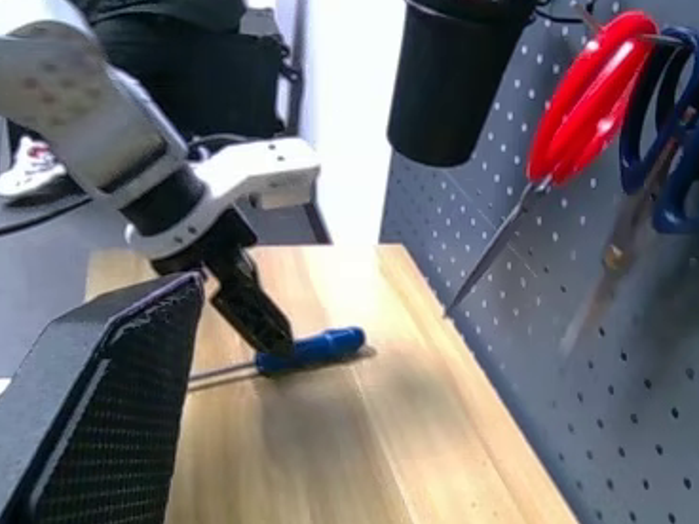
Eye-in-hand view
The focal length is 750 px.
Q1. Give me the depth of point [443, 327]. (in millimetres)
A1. That's 626 mm.

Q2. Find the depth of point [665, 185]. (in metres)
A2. Depth: 0.315 m.

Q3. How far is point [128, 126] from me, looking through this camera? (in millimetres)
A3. Roughly 396 mm.

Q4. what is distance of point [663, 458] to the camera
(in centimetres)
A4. About 38.6 cm.

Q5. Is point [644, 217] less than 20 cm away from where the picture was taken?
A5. No

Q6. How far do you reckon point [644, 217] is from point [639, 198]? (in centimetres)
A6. They're about 1.1 cm apart.

